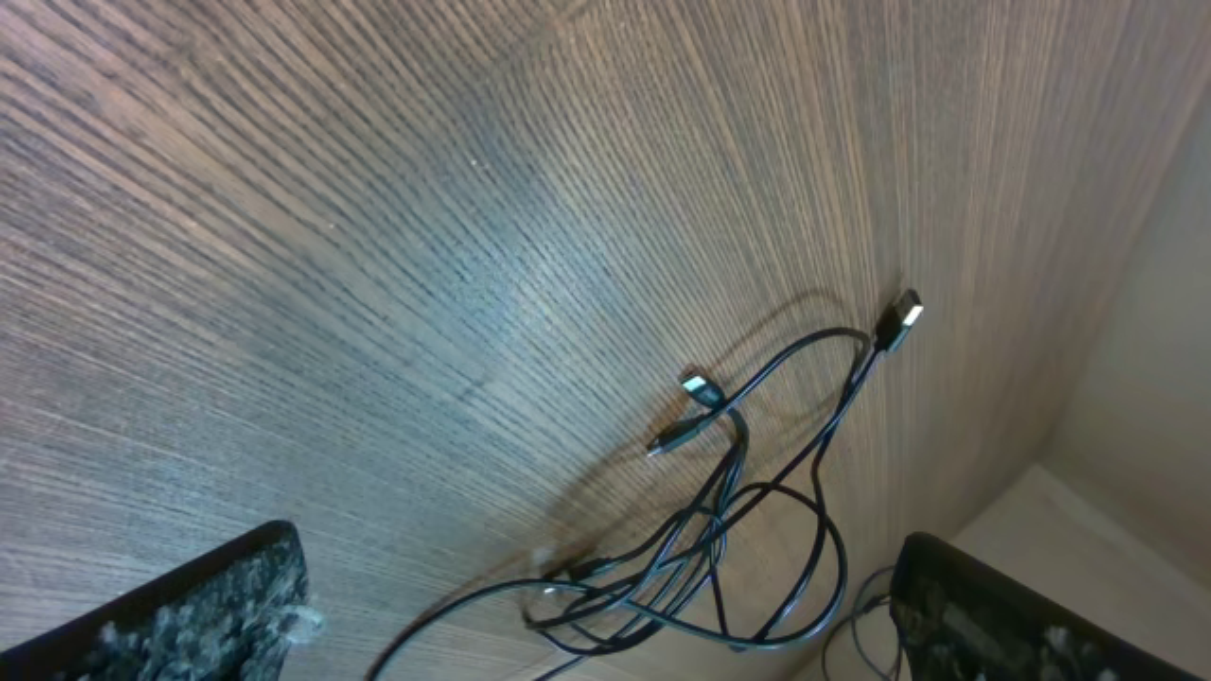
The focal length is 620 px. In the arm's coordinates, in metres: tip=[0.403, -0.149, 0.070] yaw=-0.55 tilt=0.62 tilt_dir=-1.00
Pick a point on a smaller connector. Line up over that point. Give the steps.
Smaller connector: pixel (901, 313)
Going straight down, the gripper lands at: (419, 291)
Error right in the image ≈ 0.216 m
Error up in the image ≈ -0.090 m
Image right, in the arm's axes = (cos(yaw), sin(yaw)) = (cos(-0.55), sin(-0.55)) = (0.853, -0.523)
Image up, in the arm's axes = (-sin(yaw), cos(yaw)) = (0.523, 0.853)
Move = error right · image right + error up · image up = 0.216 · (0.853, -0.523) + (-0.090) · (0.523, 0.853) = (0.137, -0.190) m
Target = tip + move = (0.403, -0.149) + (0.137, -0.190) = (0.540, -0.339) m
Length of the move = √(0.137² + (-0.190)²) = 0.234 m
Already lined up (within 0.02 m)? 0.234 ≥ 0.02, so no
